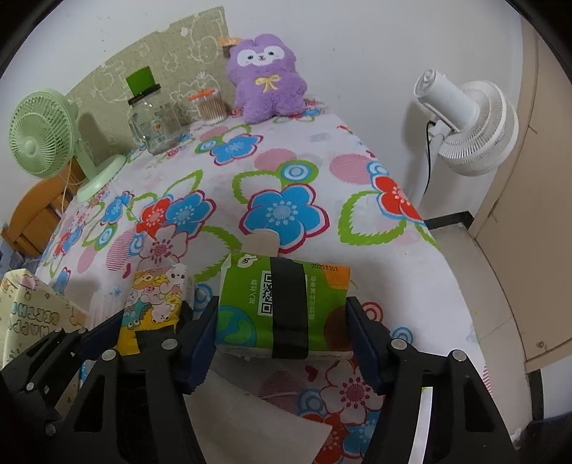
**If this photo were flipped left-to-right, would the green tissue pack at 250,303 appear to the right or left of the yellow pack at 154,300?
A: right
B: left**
B

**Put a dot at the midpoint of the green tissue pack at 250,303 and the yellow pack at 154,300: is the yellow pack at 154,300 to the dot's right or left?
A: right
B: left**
B

